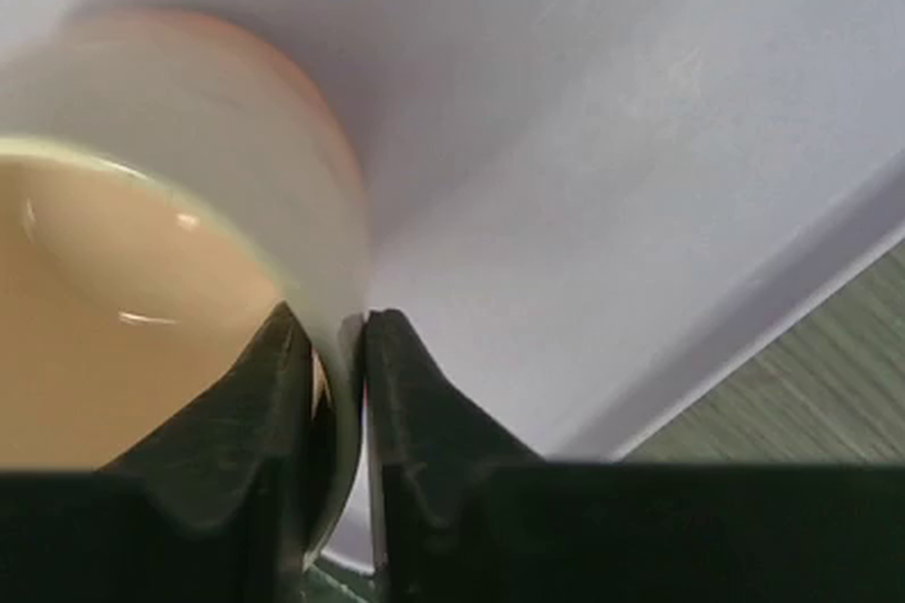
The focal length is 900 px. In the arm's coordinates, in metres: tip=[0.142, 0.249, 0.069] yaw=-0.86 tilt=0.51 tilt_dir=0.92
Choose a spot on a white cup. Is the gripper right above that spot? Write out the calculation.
White cup: pixel (7, 287)
Spot straight below the gripper: (371, 208)
Error right in the image ≈ -0.074 m
Error up in the image ≈ -0.011 m
Image right, in the arm's axes = (cos(yaw), sin(yaw)) = (cos(-0.86), sin(-0.86)) = (0.652, -0.758)
Image up, in the arm's axes = (-sin(yaw), cos(yaw)) = (0.758, 0.652)
Move = error right · image right + error up · image up = -0.074 · (0.652, -0.758) + (-0.011) · (0.758, 0.652) = (-0.057, 0.049) m
Goal = tip + move = (0.142, 0.249) + (-0.057, 0.049) = (0.085, 0.298) m
Length of the move = √((-0.057)² + 0.049²) = 0.075 m
Lined up (within 0.02 m)? 0.075 ≥ 0.02, so no
